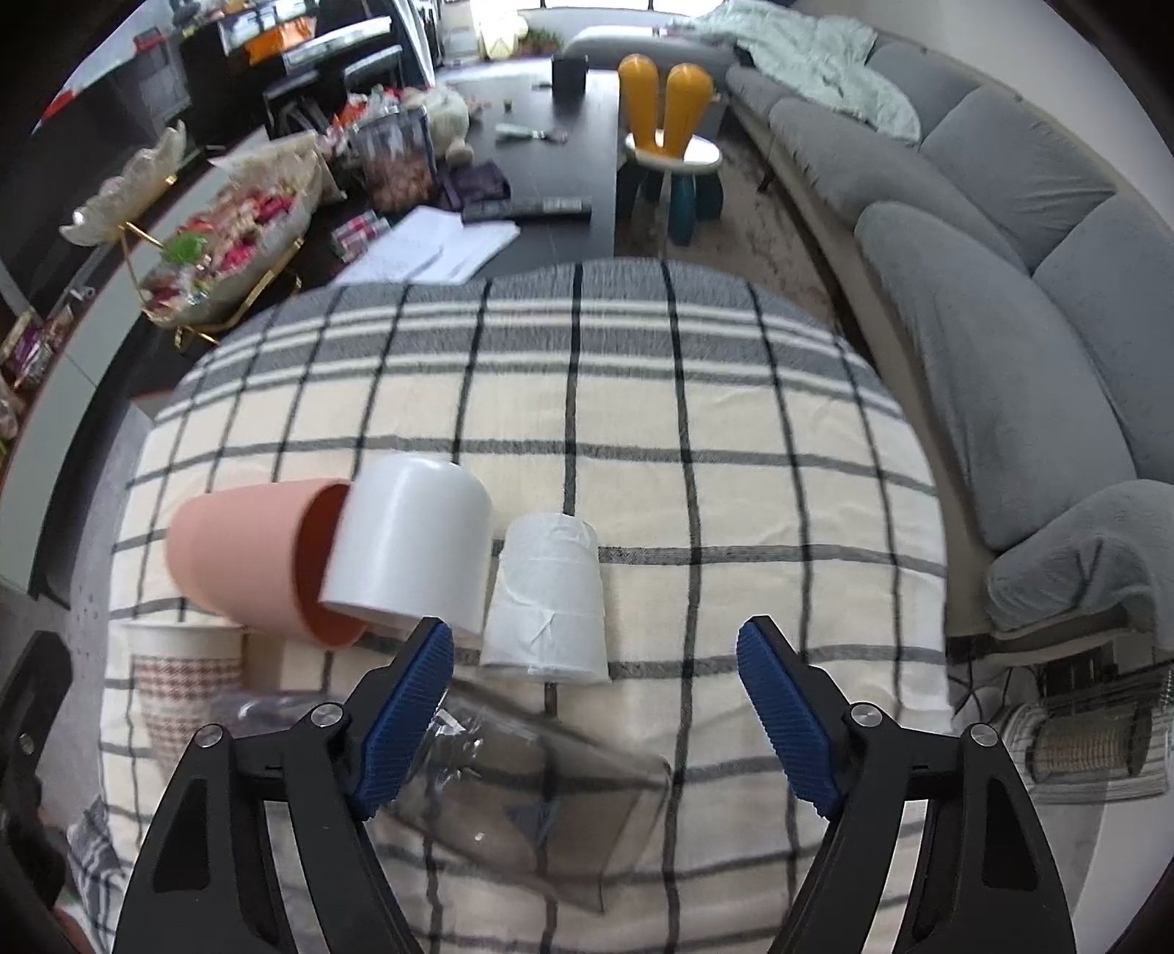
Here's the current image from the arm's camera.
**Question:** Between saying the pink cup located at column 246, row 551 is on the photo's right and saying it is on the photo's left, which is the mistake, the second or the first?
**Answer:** the first

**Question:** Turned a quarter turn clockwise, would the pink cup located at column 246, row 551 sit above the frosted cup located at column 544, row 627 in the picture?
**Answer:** yes

